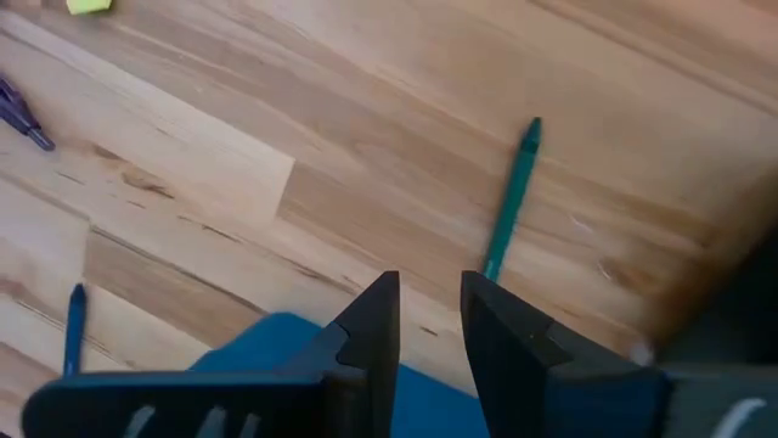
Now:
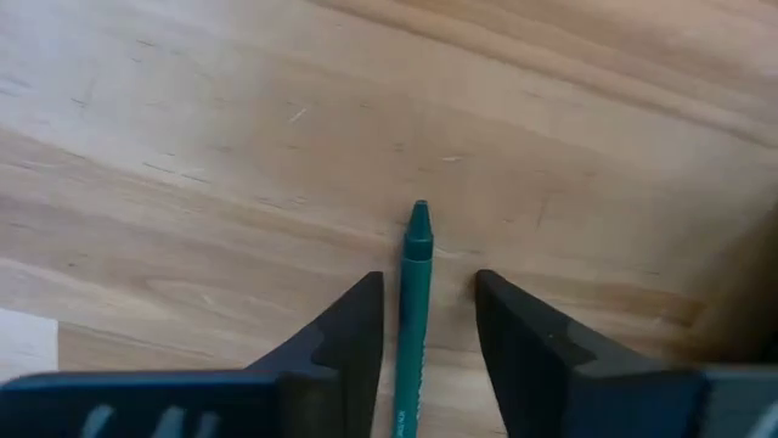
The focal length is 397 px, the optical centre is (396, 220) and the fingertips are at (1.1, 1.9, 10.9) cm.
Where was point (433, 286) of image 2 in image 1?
[531, 176]
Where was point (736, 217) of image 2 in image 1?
[751, 167]
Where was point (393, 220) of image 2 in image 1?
[517, 129]
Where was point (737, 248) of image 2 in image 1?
[750, 192]
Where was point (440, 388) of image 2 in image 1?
[517, 258]
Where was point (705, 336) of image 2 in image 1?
[719, 257]
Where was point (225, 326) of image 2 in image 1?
[393, 182]
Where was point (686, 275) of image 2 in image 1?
[707, 205]
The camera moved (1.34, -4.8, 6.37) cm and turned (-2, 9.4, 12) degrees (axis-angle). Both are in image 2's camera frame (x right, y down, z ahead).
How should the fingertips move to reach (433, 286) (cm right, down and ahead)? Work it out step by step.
In image 1: (531, 176)
Lens distortion: small
With the camera's turn undone = (531, 176) rotated by (2, -9.4, -12) degrees = (450, 144)
Shift in y = 144 - 286 = -142 px
Pixels from centre = 144 - 220 = -76 px
Depth = (focal length * move down - pixels from centre * move ahead) / shift = (397 * (-4.8) - (-76) * 6.37) / (-142) = (-1905.6 - (-484.12)) / (-142) = -1421.48 / (-142) = 10.0 cm
Right of the camera = (x - centre x) * depth / focal length = (433 - 396) * 10.0 / 397 = 0.9 cm
Down from the camera = (y - centre y) * depth / focal length = (286 - 220) * 10.0 / 397 = 1.7 cm
Offset = (right, down, depth) - fingertips = (0.9, 1.7, 10.0) - (1.1, 1.9, 10.9) = (-0.2, -0.2, -0.9) cm
Is that point where the fingertips would close? yes
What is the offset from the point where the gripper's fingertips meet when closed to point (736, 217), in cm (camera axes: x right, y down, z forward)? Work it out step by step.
In image 1: (751, 167)
Lens distortion: small
With the camera's turn undone = (751, 167) rotated by (2, -9.4, -12) degrees = (633, 101)
Shift in y = 101 - 217 = -116 px
Pixels from centre = 101 - 220 = -119 px
Depth = (focal length * move down - pixels from centre * move ahead) / shift = (397 * (-4.8) - (-119) * 6.37) / (-116) = (-1905.6 - (-758.03)) / (-116) = -1147.57 / (-116) = 9.9 cm
Right of the camera = (x - centre x) * depth / focal length = (736 - 396) * 9.9 / 397 = 8.5 cm
Down from the camera = (y - centre y) * depth / focal length = (217 - 220) * 9.9 / 397 = -0.1 cm
Offset = (right, down, depth) - fingertips = (8.5, -0.1, 9.9) - (1.1, 1.9, 10.9) = (7.4, -2.0, -1.0) cm
Is that point where the fingertips would close? no
